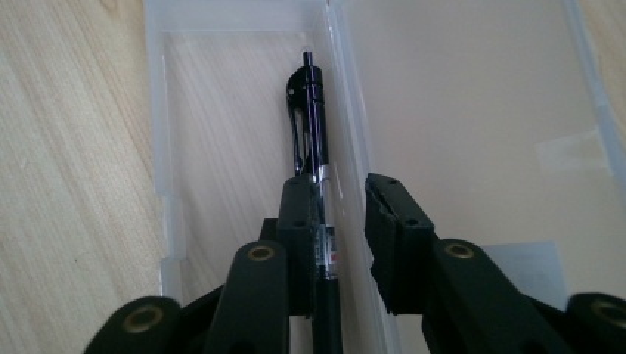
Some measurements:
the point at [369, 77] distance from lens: 15 centimetres
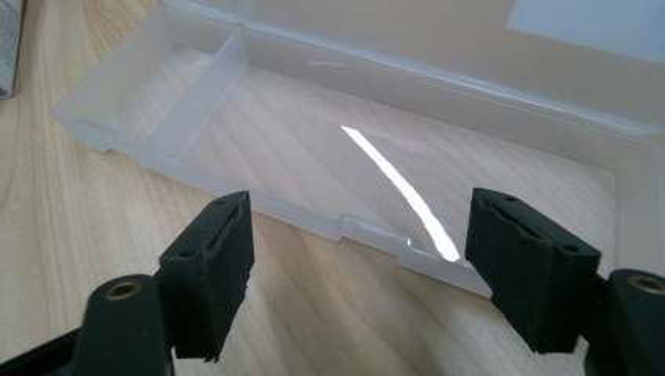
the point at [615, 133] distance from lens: 15 centimetres
